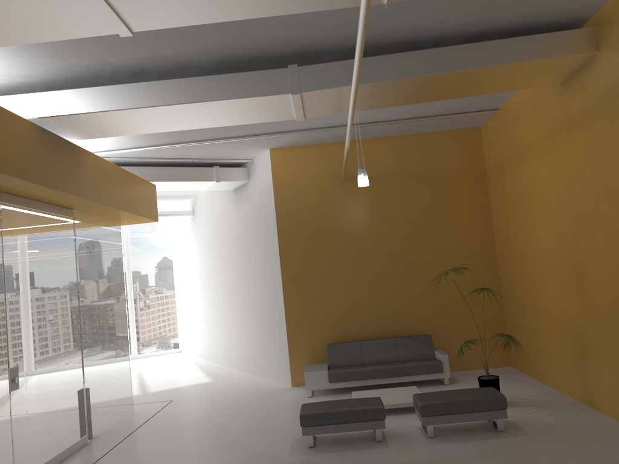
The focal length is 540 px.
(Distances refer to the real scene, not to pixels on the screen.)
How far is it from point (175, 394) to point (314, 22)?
303 inches

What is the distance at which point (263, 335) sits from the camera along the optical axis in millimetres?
11014

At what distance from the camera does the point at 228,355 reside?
13.0 m

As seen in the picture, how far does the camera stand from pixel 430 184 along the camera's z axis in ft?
33.2

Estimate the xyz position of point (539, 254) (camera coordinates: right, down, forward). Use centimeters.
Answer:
(341, 33, 796)

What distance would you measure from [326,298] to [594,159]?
209 inches

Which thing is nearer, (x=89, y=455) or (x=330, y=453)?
(x=330, y=453)

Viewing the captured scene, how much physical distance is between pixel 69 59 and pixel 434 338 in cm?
748

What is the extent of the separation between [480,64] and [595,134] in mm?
1544

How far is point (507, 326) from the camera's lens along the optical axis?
32.1 ft

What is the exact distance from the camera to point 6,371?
19.1 ft

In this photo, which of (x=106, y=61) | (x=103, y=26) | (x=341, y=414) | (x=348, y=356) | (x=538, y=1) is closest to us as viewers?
(x=103, y=26)

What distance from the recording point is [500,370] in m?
9.56

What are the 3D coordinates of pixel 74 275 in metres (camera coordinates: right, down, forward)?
(-3.32, 0.62, 7.57)

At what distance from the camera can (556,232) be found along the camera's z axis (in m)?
7.29

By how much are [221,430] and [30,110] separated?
4.76m

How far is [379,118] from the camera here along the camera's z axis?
8955 mm

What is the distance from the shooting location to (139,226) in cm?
1687

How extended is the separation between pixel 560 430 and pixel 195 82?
18.5ft

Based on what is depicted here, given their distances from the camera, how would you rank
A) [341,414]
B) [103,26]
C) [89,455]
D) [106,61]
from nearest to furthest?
[103,26] → [106,61] → [341,414] → [89,455]

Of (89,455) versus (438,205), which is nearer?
(89,455)

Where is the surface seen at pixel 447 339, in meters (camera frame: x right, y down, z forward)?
(2.54, 1.99, 9.89)

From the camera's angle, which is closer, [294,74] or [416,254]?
[294,74]
